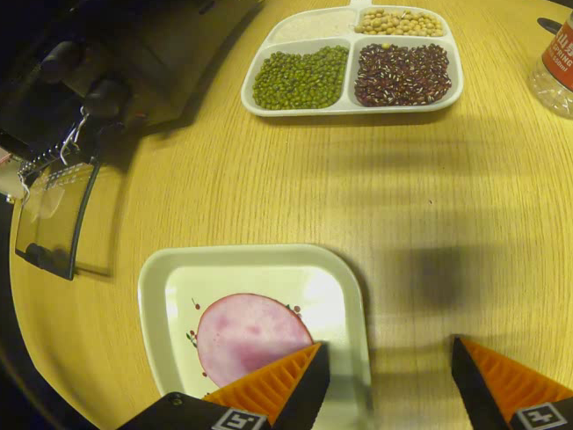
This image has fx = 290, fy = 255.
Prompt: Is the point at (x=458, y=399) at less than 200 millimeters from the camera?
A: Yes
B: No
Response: A: Yes

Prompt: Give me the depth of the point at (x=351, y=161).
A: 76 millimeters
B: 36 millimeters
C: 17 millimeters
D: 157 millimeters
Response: D: 157 millimeters

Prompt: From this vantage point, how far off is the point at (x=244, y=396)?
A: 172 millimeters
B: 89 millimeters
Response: B: 89 millimeters

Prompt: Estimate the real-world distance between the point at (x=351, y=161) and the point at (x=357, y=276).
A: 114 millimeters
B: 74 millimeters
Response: B: 74 millimeters

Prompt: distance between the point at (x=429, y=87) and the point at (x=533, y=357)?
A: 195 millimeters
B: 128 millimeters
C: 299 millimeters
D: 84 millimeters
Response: A: 195 millimeters

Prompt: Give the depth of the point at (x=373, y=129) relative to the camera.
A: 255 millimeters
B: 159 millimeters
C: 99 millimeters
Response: B: 159 millimeters

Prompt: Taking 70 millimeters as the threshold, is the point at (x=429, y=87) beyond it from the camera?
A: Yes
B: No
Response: A: Yes

